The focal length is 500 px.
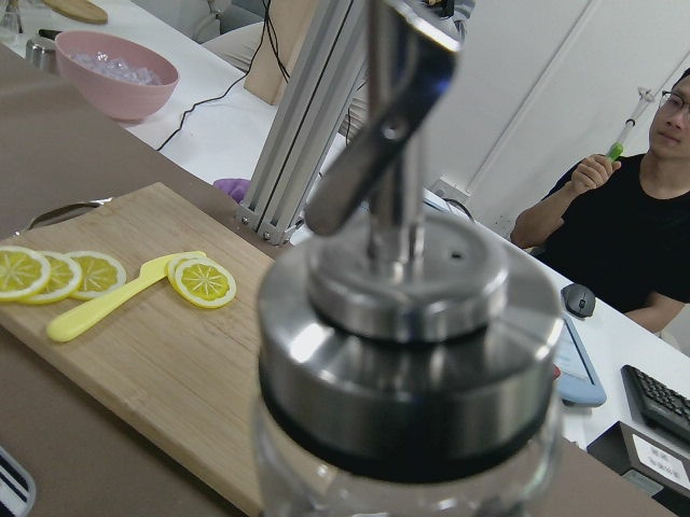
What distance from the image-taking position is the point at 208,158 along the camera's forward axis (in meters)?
0.912

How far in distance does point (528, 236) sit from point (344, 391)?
1.418 meters

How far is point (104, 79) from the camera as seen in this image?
2.528 feet

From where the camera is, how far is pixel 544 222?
1.433 metres

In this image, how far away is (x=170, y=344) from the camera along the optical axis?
407mm

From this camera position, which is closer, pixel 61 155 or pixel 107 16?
pixel 61 155

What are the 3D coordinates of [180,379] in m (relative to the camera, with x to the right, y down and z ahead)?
(-0.128, 0.095, 0.386)

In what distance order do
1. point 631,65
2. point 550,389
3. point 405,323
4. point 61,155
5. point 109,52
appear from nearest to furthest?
point 405,323, point 550,389, point 61,155, point 109,52, point 631,65

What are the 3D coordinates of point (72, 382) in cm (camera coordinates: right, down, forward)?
(-20.0, 9.2, 36.4)

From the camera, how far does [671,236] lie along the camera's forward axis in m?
1.308

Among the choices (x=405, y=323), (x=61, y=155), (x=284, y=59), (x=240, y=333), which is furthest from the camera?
(x=284, y=59)

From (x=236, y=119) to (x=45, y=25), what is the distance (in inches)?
17.74

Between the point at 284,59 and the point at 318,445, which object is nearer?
the point at 318,445

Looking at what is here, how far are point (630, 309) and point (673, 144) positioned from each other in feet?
1.480

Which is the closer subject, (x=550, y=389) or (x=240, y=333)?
(x=550, y=389)

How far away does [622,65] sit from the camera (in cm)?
201.1

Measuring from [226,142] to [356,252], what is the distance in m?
0.876

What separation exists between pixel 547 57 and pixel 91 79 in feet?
6.241

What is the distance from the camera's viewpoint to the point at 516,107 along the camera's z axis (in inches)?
87.23

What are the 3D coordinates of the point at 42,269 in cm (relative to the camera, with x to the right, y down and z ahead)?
(-24.2, 1.0, 39.6)

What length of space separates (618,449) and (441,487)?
61.2 centimetres

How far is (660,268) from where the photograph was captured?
1324 millimetres

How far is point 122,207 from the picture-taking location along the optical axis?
1.683 ft
